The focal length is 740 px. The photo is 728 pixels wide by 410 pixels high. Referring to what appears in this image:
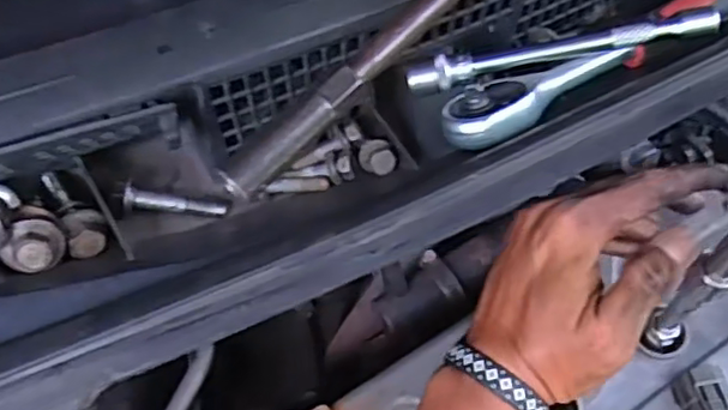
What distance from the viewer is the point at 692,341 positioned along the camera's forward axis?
0.438m

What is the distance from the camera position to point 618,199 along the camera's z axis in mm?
330

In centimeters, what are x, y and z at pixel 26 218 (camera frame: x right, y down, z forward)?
(-11.3, 0.4, 26.0)

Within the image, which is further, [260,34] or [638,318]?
[638,318]

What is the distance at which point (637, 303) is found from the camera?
30.5 cm

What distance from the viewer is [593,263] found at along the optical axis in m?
0.321

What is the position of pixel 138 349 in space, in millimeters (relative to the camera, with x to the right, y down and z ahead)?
(-67, 43, 231)

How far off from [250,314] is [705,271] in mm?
226

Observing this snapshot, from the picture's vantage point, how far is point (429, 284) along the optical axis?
549mm

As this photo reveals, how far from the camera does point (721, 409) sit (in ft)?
1.301

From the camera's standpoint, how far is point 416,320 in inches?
21.57

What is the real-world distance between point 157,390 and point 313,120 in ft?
1.513

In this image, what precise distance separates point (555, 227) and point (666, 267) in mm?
50

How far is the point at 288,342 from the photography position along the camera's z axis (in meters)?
0.962

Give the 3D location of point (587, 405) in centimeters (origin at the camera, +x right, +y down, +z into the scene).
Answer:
(13.1, 11.7, 42.6)

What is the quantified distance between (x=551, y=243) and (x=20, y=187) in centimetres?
21.5

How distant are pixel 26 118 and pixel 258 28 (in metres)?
0.074

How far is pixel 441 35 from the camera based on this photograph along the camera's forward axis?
10.78 inches

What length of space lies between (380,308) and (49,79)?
0.357 m
